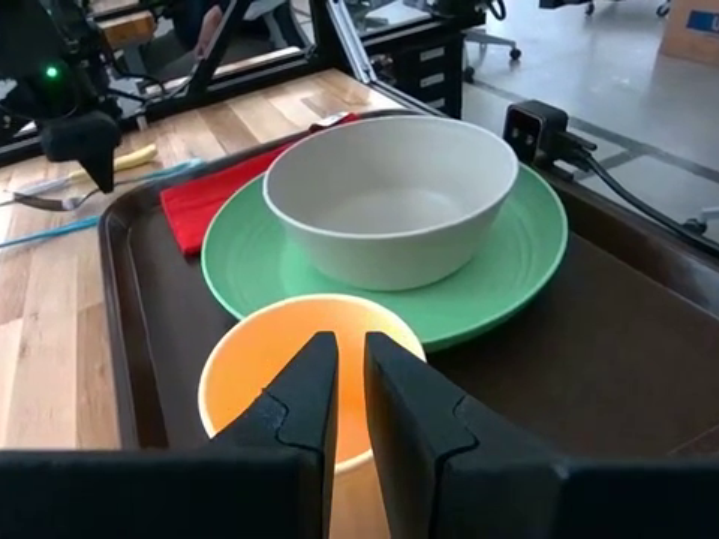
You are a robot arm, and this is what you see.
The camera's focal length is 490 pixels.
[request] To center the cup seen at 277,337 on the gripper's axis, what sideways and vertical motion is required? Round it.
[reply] left by 0.03 m and down by 0.05 m
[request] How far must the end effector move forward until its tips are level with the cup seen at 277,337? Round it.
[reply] approx. 0.10 m
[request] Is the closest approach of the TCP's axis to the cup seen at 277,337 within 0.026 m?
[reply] no
